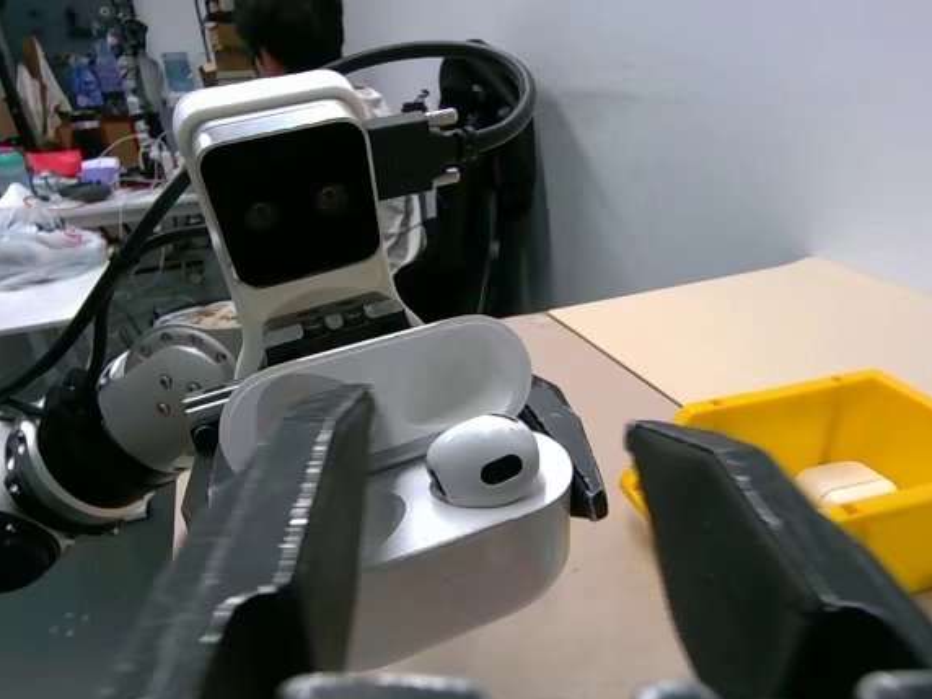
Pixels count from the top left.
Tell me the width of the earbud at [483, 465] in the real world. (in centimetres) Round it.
About 2 centimetres
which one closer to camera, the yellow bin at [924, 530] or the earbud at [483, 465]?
The earbud
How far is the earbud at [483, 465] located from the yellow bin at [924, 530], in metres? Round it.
About 0.30 metres
